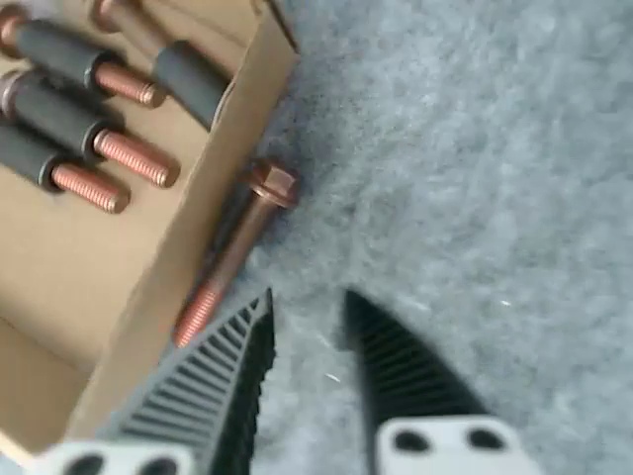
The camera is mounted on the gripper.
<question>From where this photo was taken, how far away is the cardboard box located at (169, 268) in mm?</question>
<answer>I'd say 137 millimetres.</answer>
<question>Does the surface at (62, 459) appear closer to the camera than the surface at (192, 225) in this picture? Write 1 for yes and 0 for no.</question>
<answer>1</answer>
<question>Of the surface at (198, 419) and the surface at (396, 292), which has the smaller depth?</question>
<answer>The surface at (198, 419) is in front.</answer>
